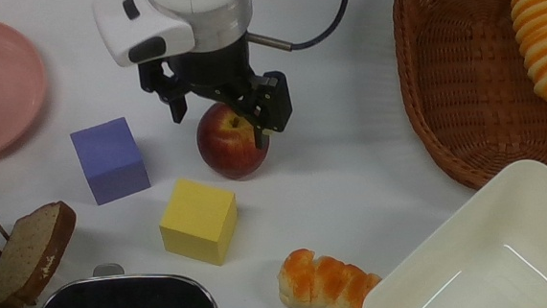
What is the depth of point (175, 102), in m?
0.862
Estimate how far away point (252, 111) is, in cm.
82.4
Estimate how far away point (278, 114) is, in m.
0.809
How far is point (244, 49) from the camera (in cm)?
75.8
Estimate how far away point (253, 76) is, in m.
0.794
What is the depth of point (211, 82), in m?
0.764
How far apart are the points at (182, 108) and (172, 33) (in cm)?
20.2
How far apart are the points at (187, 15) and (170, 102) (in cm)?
19.1
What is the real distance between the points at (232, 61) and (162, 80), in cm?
12.7
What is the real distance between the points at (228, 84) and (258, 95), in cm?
4.3
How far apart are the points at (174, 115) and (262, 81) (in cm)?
13.2
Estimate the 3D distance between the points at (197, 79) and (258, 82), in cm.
6.0
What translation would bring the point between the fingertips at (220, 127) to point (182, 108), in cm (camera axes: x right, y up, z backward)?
-4.0, 1.9, 0.0
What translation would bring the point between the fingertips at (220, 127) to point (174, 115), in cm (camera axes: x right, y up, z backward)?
-4.7, 1.1, 0.8
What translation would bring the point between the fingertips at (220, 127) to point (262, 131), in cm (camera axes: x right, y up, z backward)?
4.5, -1.0, 3.3
